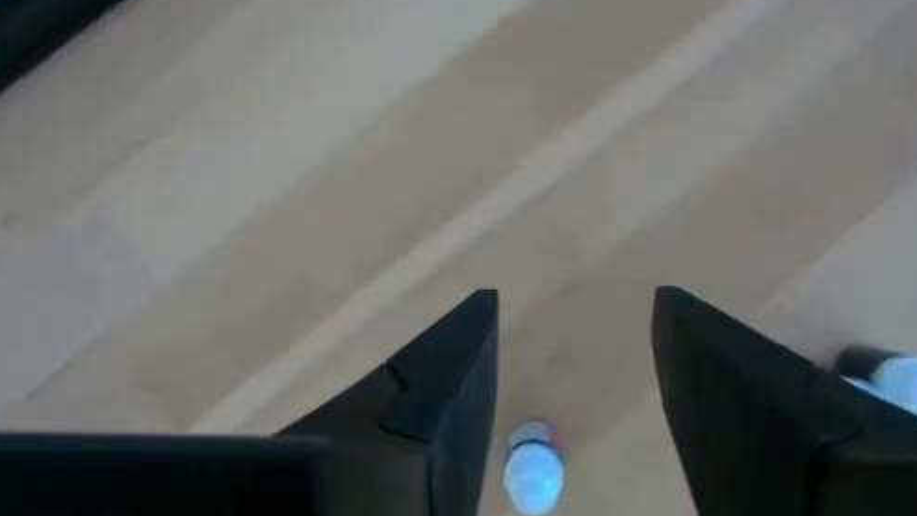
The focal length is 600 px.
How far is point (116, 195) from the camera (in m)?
0.22
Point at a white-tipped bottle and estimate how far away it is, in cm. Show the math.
Position in the image: (531, 472)
Edge pixels: (503, 469), (565, 469)
Size in pixels = 565 - 503 = 62 px
Real size ≈ 1.9 cm
Depth = focal length × real size / size in pixels = 600 × 1.9 / 62 = 18.4 cm
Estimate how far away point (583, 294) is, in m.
0.22
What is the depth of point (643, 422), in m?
0.21
